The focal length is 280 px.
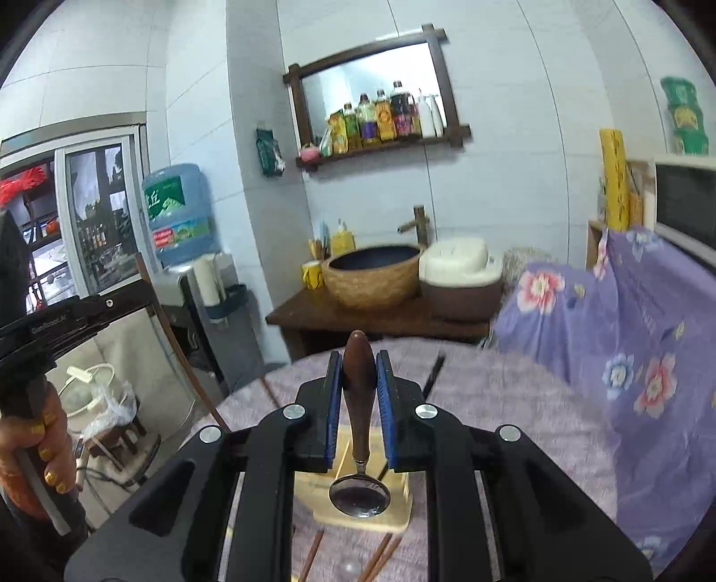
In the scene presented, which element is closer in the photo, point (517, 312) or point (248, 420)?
point (248, 420)

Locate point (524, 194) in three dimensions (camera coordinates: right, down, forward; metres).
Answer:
(0.658, -0.375, 0.904)

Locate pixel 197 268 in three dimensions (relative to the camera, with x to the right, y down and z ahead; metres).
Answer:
(-0.555, -0.071, 0.833)

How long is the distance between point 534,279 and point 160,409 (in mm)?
1541

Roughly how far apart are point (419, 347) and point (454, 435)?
601 millimetres

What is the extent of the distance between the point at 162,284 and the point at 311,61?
120.0cm

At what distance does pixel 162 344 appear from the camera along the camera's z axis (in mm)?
1010

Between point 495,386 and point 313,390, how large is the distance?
1.593 ft

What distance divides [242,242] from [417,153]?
0.79 m

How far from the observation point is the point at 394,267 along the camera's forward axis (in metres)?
0.82

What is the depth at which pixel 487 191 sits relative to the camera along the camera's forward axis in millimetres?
962

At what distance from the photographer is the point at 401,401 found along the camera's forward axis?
83 mm

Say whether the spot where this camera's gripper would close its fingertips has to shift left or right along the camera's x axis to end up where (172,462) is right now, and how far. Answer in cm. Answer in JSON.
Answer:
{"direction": "left", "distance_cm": 5.1}

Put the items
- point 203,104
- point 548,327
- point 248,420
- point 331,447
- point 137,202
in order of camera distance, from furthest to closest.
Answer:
point 137,202
point 203,104
point 548,327
point 248,420
point 331,447

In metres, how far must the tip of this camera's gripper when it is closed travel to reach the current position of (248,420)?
0.49

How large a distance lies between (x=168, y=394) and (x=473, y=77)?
1.91m

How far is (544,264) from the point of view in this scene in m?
0.67

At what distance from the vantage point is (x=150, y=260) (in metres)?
0.99

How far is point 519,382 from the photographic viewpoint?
1.463 feet

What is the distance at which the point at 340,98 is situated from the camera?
3.300 ft

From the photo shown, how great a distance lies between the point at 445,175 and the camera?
1003mm

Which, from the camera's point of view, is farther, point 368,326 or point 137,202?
point 137,202

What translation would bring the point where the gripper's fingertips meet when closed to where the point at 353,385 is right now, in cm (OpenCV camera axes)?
(-0.3, 0.4, -1.8)

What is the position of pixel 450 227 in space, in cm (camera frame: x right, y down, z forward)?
(38.2, -25.5, 108.0)

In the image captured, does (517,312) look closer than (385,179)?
Yes

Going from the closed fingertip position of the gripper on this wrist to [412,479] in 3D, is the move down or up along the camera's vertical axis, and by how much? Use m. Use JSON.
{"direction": "down", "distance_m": 0.241}

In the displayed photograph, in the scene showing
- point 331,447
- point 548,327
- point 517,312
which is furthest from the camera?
point 517,312
